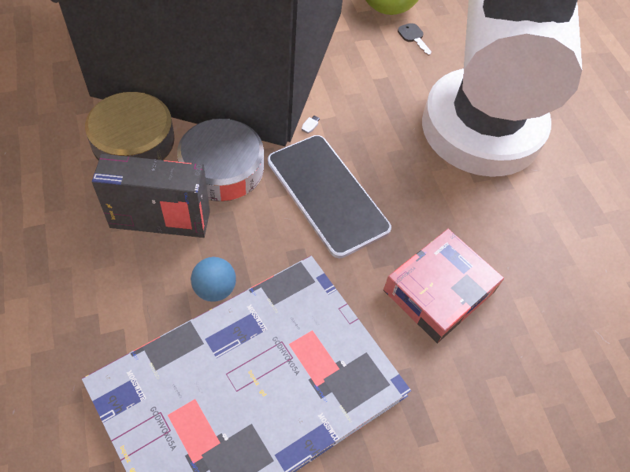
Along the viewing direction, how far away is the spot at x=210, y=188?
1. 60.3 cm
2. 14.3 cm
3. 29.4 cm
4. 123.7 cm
1
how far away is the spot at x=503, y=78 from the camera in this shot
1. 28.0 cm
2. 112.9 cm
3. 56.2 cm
3
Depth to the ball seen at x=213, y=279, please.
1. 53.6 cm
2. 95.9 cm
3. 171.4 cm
1
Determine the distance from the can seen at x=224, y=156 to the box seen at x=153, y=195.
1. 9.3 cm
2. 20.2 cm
1
